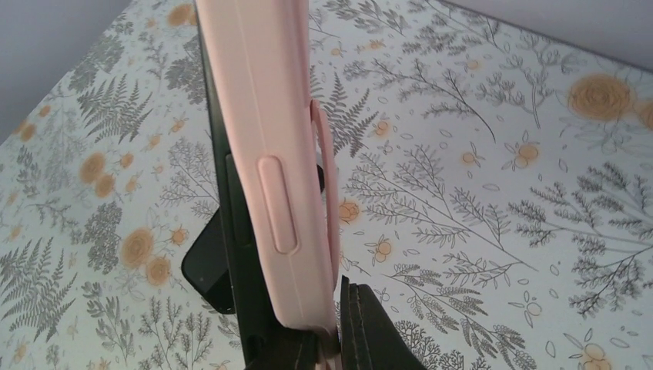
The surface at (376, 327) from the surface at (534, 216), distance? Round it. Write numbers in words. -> twenty-two centimetres
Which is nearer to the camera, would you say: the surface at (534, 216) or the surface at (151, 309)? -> the surface at (534, 216)
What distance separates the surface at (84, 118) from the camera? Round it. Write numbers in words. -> forty-five centimetres
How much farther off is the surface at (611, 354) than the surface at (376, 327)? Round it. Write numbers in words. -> thirteen centimetres
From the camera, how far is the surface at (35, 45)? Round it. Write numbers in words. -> fifty-one centimetres
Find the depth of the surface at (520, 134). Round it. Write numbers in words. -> twenty-five centimetres
